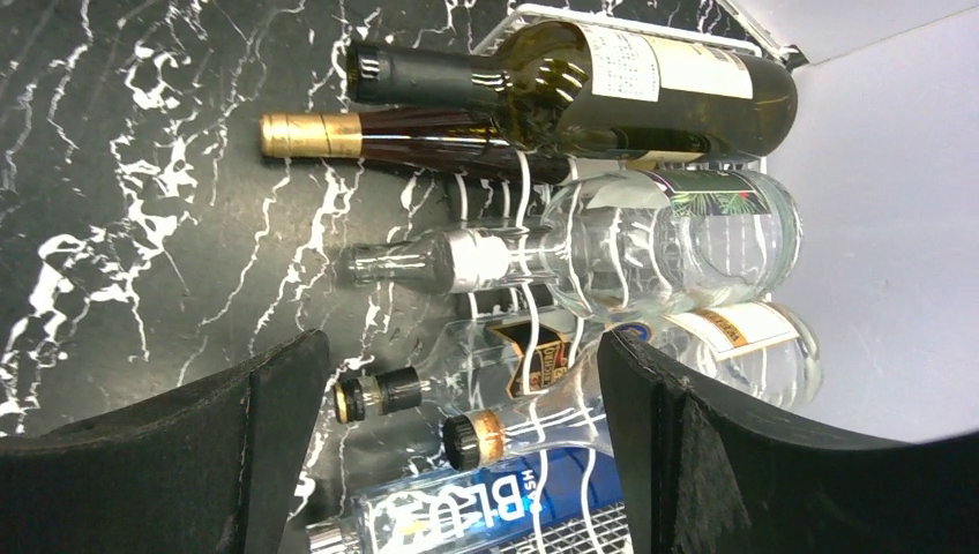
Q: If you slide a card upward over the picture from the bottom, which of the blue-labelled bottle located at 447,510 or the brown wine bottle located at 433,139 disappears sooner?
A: the blue-labelled bottle
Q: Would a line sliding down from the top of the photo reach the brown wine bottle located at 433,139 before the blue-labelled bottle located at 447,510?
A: yes
